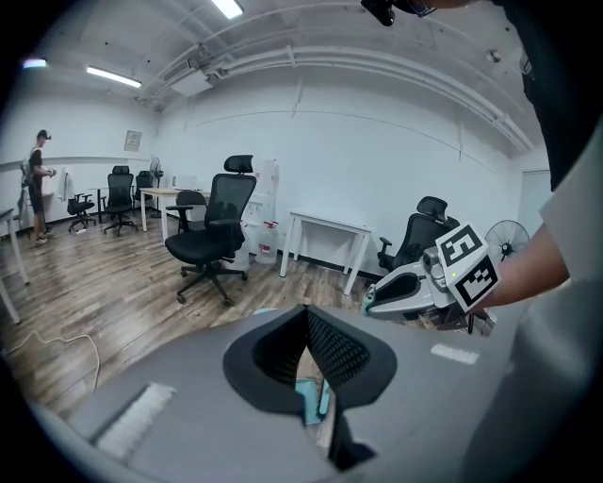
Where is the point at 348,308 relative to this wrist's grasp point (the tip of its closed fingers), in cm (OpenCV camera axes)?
(42.9, 60.8, 116.3)

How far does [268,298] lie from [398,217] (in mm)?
1774

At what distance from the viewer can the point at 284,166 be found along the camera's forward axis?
181.1 cm

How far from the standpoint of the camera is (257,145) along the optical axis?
181.9cm

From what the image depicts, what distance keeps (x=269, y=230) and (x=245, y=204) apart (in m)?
0.62

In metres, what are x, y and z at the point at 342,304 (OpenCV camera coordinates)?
(0.390, 0.637, 1.316)

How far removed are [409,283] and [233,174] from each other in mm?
1470

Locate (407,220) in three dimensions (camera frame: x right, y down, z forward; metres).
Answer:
(1.348, -0.256, 1.592)

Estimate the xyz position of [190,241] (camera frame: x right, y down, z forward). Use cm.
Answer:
(-84.2, 1.4, 90.7)

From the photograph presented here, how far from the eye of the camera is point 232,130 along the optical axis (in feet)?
6.05

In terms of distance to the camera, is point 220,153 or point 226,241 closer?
point 226,241

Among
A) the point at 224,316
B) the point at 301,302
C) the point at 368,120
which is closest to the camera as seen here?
the point at 224,316

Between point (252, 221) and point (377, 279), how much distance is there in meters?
1.90

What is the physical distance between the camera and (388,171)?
1.51 metres

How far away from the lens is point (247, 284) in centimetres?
131.6

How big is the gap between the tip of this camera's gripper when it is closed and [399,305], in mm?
142

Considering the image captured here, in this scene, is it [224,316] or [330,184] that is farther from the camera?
[330,184]

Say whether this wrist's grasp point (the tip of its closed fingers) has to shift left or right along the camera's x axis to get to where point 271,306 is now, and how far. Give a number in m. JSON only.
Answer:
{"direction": "left", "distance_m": 0.273}

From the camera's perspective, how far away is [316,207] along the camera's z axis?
184.8 cm

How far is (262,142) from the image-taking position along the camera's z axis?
179.3cm

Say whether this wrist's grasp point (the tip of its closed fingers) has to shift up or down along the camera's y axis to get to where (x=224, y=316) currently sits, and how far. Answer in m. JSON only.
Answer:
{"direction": "down", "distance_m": 0.511}

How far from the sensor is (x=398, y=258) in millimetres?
1223

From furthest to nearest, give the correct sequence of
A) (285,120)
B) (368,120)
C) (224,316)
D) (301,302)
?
1. (285,120)
2. (368,120)
3. (301,302)
4. (224,316)

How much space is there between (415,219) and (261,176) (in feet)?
5.76

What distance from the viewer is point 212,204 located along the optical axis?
3.936 ft

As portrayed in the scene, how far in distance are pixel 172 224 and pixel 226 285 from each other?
2.33 meters

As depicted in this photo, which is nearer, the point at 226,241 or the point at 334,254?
the point at 226,241
